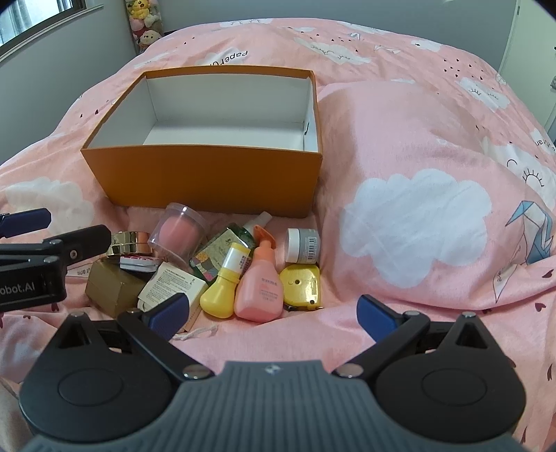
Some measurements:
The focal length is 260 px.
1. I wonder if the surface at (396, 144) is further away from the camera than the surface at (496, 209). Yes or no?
yes
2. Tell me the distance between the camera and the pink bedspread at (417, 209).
21.4 centimeters
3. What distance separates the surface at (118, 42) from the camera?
132.6 centimeters
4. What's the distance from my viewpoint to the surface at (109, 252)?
26.7 centimeters
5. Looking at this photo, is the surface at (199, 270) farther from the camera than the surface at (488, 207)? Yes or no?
yes
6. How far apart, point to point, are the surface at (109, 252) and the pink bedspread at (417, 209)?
33.6 centimeters
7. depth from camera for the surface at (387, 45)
75.5 centimeters
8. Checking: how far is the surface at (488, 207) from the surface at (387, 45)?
96.3 centimeters
